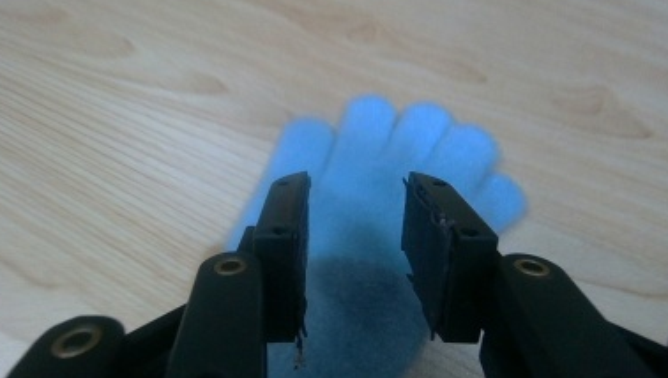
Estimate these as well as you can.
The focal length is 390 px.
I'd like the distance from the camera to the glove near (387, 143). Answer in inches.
5.6 inches.
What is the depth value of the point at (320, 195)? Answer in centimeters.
Roughly 12.8 centimeters from the viewpoint.
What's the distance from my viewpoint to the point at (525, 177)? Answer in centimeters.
About 14.6 centimeters.
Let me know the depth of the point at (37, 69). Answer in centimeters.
I'd say 15.8 centimeters.
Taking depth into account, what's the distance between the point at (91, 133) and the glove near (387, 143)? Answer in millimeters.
About 115 millimeters.
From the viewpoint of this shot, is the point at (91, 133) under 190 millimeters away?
Yes
